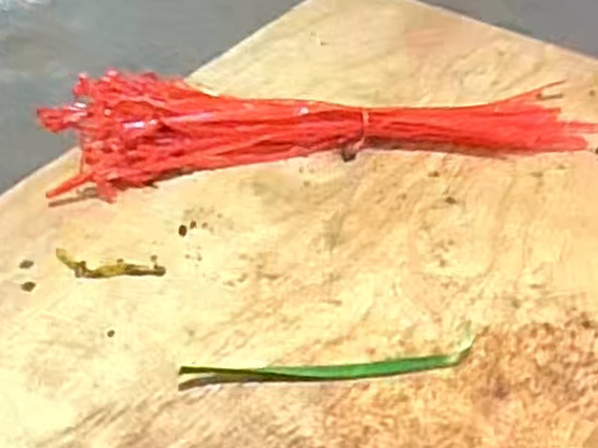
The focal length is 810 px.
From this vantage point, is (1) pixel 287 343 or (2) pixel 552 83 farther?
(2) pixel 552 83

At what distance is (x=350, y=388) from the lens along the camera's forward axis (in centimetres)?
38.7

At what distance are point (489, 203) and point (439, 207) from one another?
0.035 m

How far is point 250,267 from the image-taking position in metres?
0.446

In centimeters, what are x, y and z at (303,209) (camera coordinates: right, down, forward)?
(0.3, -0.9, 49.0)

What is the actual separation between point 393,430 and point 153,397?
0.112 meters

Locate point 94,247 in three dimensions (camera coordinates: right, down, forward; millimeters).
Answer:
(-112, 13, 447)

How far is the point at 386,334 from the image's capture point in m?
0.419

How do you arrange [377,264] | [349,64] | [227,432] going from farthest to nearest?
1. [349,64]
2. [377,264]
3. [227,432]

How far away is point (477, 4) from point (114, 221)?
1353 mm

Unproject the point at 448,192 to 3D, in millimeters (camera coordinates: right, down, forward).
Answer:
(97, -21, 519)

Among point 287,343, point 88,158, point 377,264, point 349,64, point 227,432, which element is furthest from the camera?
point 349,64

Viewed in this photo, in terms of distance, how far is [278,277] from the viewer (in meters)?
0.443

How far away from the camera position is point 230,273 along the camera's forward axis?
44.1cm

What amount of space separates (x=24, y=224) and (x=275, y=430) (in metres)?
0.192

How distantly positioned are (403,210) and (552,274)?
9.7cm

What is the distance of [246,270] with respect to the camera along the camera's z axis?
44.3 centimetres

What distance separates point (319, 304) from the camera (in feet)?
1.411

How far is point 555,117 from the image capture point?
1.927 feet

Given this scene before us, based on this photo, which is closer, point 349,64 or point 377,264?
point 377,264

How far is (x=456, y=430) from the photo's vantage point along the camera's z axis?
1.229 feet

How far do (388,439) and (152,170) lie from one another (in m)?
0.226

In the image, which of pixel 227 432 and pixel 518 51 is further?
pixel 518 51
